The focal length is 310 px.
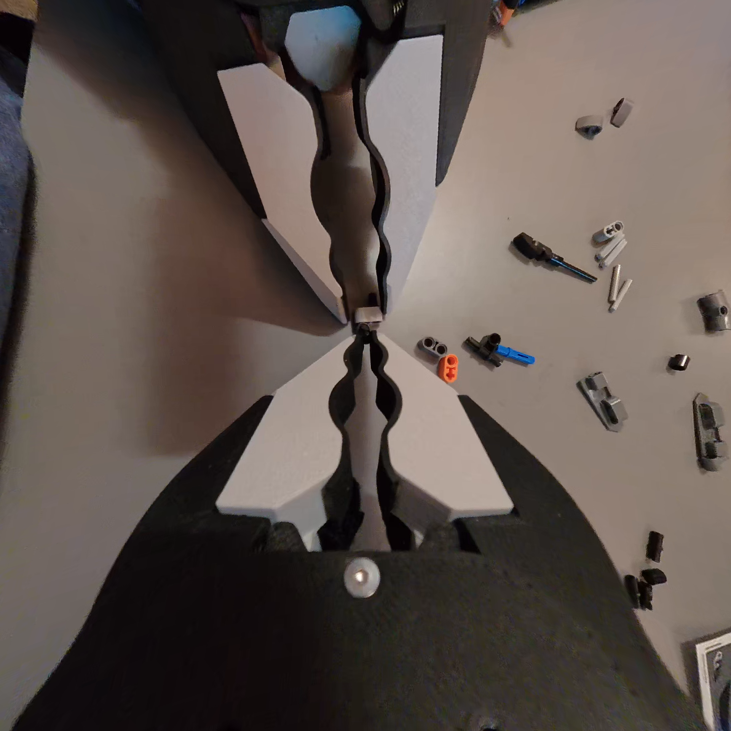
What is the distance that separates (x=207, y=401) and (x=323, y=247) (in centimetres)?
9.5

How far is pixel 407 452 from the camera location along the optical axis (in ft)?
0.25

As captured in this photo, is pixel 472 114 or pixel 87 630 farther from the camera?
pixel 472 114

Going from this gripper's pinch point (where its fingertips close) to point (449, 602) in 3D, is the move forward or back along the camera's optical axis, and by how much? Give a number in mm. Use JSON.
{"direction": "back", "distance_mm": 106}

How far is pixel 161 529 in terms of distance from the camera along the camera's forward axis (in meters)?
0.06

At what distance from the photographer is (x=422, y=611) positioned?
0.150 ft

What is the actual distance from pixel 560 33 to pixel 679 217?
14.7cm

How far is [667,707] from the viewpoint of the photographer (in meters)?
0.04

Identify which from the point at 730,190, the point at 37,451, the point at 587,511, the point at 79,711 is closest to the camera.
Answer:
the point at 79,711

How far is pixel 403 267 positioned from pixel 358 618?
126mm

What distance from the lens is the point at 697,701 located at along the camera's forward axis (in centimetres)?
17.8

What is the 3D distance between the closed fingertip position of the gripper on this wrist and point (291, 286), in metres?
0.05

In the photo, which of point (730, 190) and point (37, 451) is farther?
point (730, 190)

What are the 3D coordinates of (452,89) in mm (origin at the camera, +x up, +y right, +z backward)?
(89, 28, -98)

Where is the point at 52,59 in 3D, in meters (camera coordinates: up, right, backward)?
(0.155, -0.159, -0.156)

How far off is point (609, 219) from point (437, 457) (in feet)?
0.72

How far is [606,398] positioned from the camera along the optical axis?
0.604ft

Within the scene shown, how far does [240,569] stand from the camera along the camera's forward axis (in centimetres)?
5.0

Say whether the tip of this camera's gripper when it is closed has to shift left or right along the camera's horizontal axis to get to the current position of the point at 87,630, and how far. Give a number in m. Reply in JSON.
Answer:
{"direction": "left", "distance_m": 0.043}

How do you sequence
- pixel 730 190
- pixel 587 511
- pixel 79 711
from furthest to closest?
pixel 730 190 → pixel 587 511 → pixel 79 711

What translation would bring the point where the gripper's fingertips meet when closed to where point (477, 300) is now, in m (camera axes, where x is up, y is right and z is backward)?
(0.023, 0.065, -0.028)

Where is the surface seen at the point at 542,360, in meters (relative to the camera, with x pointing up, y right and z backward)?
(0.003, 0.105, -0.183)

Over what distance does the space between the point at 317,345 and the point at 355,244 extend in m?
0.06

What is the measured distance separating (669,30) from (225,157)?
336mm

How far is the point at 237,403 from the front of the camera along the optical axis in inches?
6.12

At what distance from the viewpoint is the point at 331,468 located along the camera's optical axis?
7.2cm
